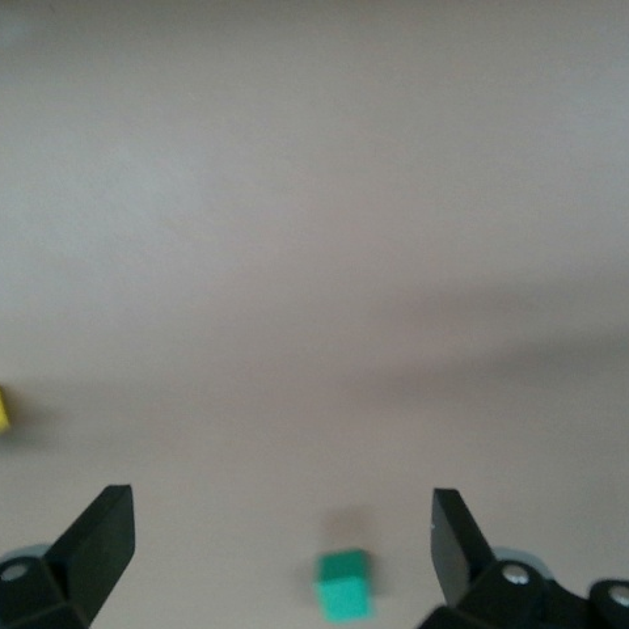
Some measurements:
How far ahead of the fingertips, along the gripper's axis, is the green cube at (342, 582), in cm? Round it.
33
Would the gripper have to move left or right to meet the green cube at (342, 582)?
right
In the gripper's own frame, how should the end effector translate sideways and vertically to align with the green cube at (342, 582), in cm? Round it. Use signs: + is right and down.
4, 26
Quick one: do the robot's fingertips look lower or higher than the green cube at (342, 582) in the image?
higher
